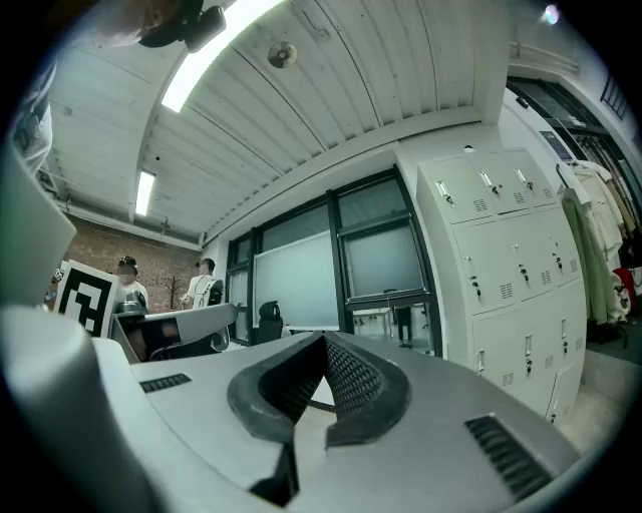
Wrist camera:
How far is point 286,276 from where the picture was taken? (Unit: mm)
2128 millimeters

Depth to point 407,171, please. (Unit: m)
1.254 meters

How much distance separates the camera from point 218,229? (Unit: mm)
2861 millimeters

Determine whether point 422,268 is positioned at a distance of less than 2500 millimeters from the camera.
yes

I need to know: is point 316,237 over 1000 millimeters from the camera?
yes

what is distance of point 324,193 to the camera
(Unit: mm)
2103 millimeters

